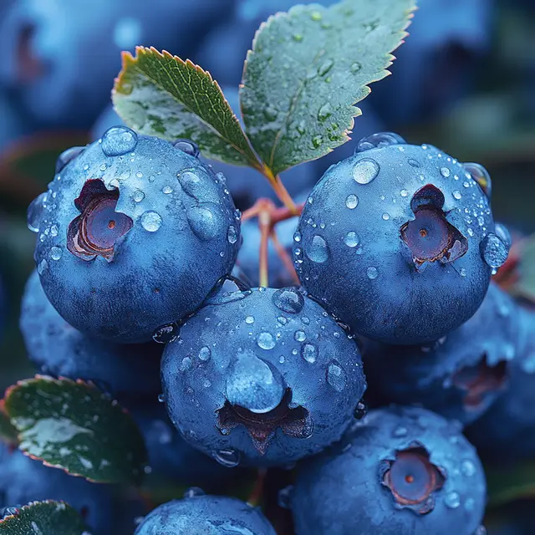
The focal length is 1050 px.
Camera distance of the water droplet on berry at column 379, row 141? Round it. ~0.08 meters
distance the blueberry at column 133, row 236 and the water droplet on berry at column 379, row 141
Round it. ~0.02 meters
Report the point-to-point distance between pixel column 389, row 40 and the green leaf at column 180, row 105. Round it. ~0.02 meters
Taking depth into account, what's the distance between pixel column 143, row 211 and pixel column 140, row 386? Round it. ~0.02 meters
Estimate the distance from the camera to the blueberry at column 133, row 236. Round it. ~0.07 meters
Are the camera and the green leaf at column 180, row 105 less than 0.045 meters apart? No
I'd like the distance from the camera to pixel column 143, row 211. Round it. ~0.07 meters
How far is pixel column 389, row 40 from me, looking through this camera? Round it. ~0.08 meters
